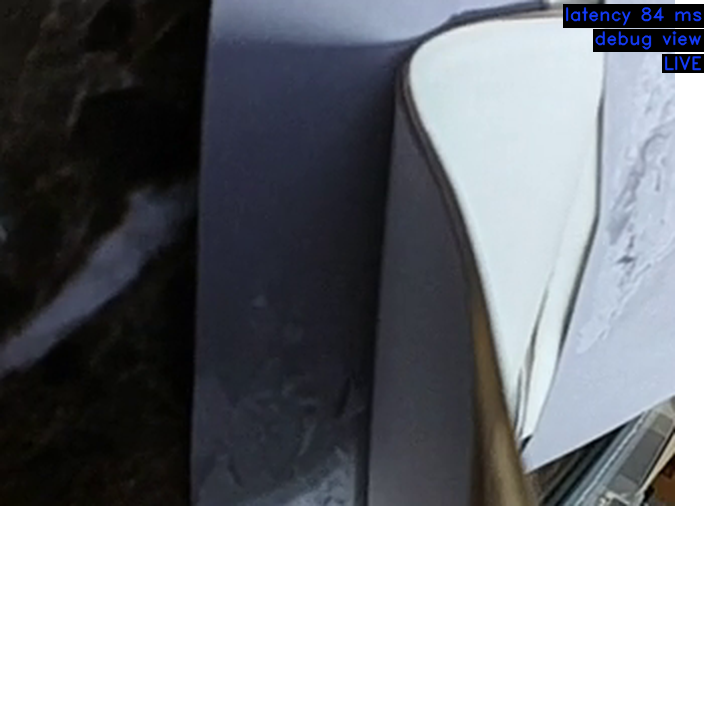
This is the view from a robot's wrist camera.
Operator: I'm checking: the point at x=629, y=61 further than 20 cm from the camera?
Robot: No
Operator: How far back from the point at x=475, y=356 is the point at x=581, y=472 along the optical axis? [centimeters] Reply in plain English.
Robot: Looks like 24 cm.
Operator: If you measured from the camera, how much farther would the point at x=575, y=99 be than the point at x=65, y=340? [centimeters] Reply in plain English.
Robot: Depth difference is 3 cm.
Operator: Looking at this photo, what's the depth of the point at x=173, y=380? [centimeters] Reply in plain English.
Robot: Maybe 7 cm.
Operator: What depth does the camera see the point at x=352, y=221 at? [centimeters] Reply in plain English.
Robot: About 8 cm.
